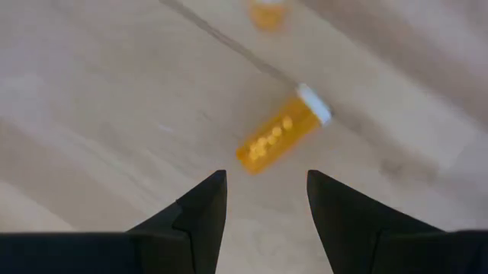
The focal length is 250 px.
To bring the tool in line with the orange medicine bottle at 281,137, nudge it right.
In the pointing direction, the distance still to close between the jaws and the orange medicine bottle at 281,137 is 4.8 cm.
